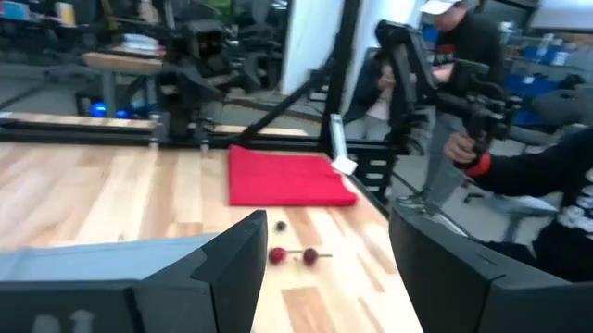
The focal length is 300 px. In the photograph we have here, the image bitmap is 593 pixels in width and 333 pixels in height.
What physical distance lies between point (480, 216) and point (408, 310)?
8.715ft

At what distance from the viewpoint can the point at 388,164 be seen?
0.892 m

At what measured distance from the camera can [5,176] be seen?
47.6 centimetres

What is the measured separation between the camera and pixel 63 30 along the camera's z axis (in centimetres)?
310.5

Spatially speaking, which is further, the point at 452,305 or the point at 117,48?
the point at 117,48

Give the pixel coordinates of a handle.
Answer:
(473,111)

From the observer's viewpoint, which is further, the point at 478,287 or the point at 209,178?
the point at 209,178

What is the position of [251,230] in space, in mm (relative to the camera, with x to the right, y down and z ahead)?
(-14, 17, 86)

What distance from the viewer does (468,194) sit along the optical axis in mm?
2981

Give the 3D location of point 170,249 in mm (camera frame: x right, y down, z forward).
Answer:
(-168, 104, 390)

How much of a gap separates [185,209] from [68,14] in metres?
3.716

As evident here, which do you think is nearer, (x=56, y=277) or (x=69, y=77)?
(x=56, y=277)

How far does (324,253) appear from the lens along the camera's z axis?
17.04 inches

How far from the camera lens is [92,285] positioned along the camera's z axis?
0.116 feet

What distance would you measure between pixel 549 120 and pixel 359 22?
2856 mm

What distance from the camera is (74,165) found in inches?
21.44

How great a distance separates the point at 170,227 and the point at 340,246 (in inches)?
9.92

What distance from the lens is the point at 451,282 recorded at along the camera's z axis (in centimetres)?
6.9
